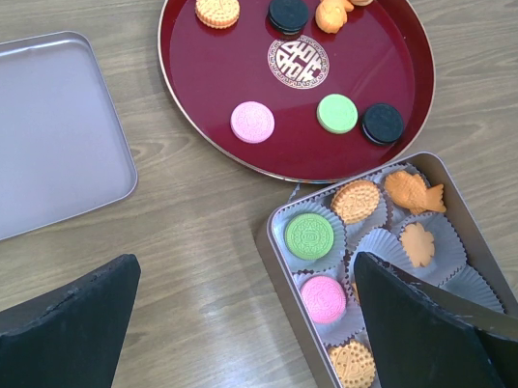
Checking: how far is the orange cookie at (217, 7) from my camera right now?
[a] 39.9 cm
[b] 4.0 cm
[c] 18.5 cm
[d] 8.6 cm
[a]
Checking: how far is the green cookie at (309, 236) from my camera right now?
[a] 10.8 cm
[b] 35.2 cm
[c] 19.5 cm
[b]
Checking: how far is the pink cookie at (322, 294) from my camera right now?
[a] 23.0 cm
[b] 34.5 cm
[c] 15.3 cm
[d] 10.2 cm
[b]
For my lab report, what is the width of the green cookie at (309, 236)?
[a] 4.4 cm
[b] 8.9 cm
[a]
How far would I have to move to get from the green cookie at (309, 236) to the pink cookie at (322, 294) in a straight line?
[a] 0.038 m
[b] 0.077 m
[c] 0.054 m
[c]
